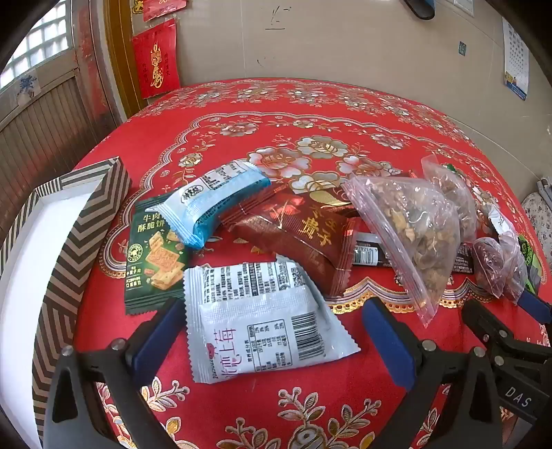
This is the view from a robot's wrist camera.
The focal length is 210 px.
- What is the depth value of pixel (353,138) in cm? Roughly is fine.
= 23
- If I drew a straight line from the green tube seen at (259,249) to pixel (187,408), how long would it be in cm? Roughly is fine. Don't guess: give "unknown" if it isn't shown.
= unknown
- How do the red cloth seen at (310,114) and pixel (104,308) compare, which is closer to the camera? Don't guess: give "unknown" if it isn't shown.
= pixel (104,308)
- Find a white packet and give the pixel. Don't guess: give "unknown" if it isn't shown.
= (262,321)
